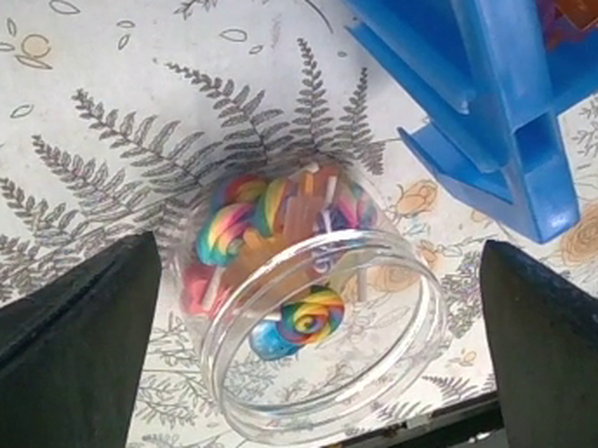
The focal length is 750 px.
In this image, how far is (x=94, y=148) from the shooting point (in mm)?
239

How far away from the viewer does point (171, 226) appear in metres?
0.270

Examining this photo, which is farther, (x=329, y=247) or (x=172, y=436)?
(x=172, y=436)

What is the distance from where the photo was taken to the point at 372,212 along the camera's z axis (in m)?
0.282

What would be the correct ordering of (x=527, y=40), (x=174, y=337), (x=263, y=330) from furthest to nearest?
(x=174, y=337) → (x=263, y=330) → (x=527, y=40)

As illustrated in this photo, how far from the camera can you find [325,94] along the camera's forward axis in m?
0.258

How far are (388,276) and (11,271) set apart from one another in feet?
0.510

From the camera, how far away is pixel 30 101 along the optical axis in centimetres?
22.1

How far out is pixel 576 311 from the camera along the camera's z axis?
0.333 ft

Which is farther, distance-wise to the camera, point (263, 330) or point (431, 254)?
point (431, 254)

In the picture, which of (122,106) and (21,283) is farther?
(21,283)

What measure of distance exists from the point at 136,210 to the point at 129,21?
0.230 feet

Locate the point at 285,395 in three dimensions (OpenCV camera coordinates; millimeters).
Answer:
(-6, 79, 357)

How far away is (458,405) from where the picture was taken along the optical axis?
434 mm

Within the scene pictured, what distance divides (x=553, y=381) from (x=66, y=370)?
0.065m

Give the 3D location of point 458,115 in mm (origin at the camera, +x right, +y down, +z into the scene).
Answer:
(34, -24, 159)

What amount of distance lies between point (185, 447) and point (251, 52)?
198 millimetres

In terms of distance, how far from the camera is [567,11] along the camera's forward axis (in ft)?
0.705

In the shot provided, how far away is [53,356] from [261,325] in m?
0.180

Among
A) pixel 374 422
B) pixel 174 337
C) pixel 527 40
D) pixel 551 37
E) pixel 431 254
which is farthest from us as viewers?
pixel 374 422

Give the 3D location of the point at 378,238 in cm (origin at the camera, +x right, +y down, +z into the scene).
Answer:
(2.8, 0.5, 26.7)

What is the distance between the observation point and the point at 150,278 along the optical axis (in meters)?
0.142

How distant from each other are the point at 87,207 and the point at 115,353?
140 millimetres
